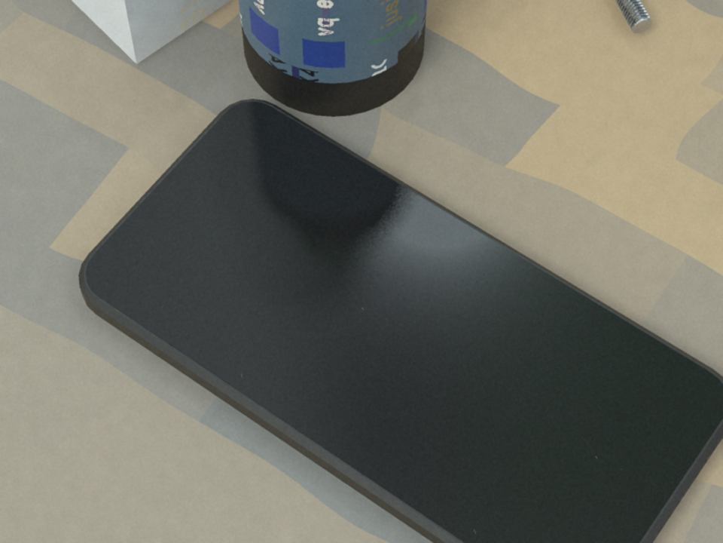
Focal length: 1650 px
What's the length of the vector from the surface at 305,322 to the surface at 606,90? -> 10.9 cm
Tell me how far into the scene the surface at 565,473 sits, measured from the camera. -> 37.7 cm
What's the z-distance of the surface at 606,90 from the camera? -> 44.0 cm
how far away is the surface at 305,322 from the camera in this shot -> 39.6 cm
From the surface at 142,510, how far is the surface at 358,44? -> 12.6 cm
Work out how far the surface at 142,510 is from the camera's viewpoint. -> 38.1 cm
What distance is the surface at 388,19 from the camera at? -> 40.7 cm
